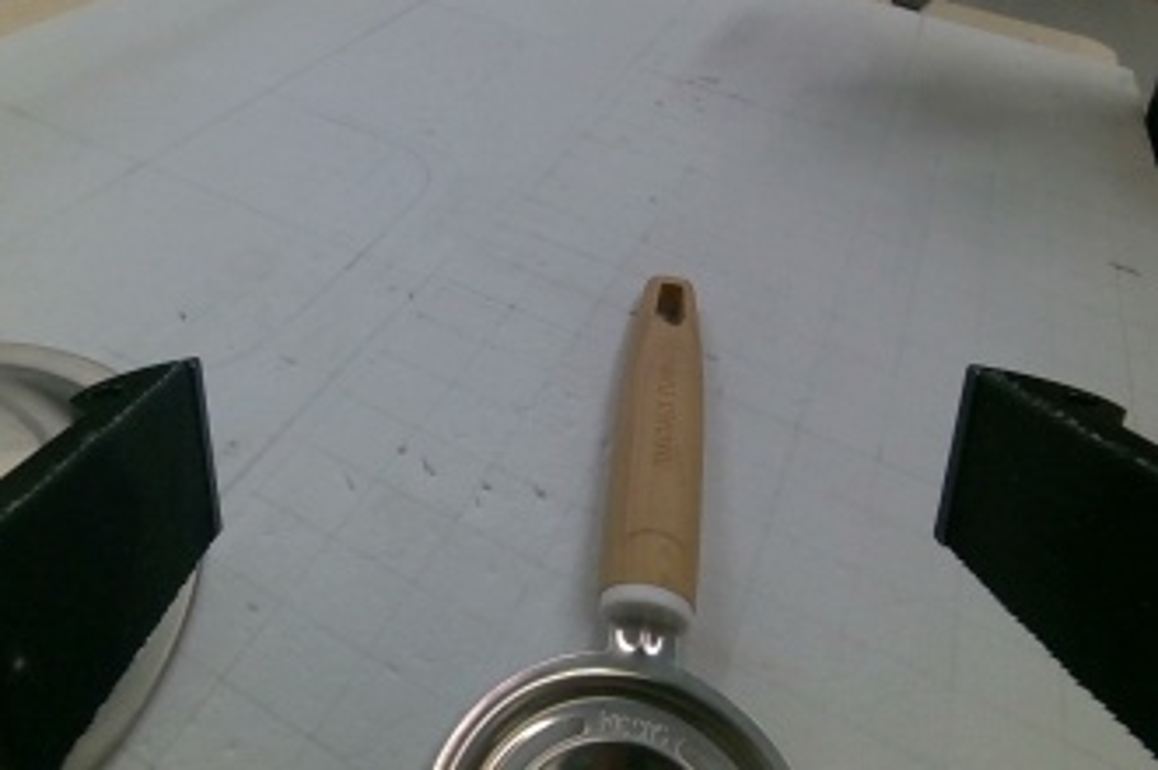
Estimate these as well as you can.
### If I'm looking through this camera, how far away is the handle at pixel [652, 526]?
Close to 17.3 centimetres.

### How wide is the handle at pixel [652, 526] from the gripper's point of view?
2.2 centimetres

